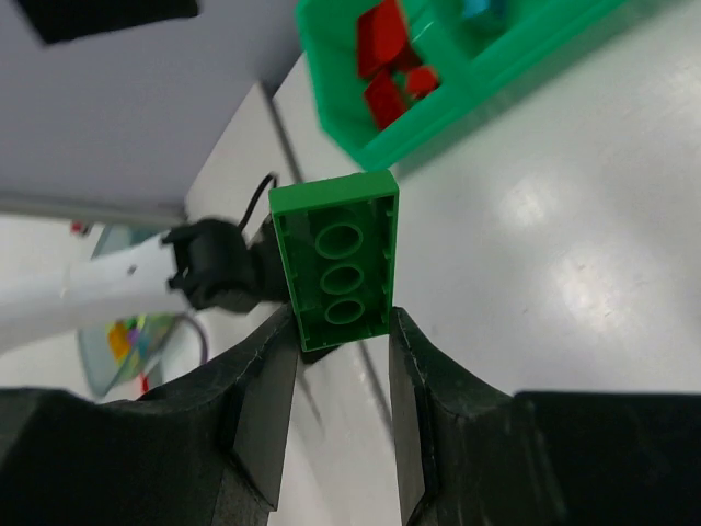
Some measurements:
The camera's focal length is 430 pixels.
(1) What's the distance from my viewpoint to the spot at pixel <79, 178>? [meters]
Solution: About 0.628 m
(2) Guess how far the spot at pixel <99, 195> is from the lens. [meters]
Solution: About 0.671 m
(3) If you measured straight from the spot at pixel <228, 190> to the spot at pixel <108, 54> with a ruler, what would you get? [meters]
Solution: About 0.224 m
